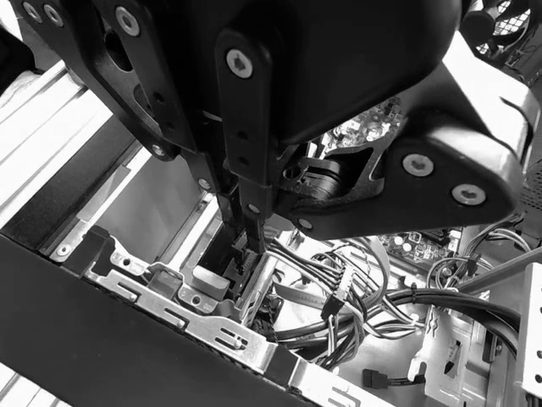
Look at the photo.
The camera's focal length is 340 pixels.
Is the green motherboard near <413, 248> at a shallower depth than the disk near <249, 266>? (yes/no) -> No.
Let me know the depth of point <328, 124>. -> Point <328, 124> is at a depth of 8 cm.
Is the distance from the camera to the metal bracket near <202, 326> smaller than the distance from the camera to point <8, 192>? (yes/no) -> Yes.
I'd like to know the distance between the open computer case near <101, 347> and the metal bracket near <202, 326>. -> The estimated distance from the metal bracket near <202, 326> to the open computer case near <101, 347> is 4 cm.
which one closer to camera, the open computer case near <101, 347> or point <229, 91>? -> For the open computer case near <101, 347> versus point <229, 91>, closer to the camera is point <229, 91>.
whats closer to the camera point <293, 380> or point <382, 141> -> In the depth comparison of point <293, 380> and point <382, 141>, the closer one is point <382, 141>.
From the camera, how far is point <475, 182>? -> The camera sees point <475, 182> at a depth of 7 cm.
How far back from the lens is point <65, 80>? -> From the lens, point <65, 80> is about 41 cm away.
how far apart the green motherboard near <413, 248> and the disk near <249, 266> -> The Euclidean distance from the green motherboard near <413, 248> to the disk near <249, 266> measures 22 cm.
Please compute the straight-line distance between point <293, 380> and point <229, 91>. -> The vector from point <293, 380> to point <229, 91> has a length of 11 cm.
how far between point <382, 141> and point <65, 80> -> The estimated distance from point <65, 80> to point <382, 141> is 44 cm.
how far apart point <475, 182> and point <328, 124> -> The 3D distance between point <475, 182> and point <328, 124> comes to 3 cm.
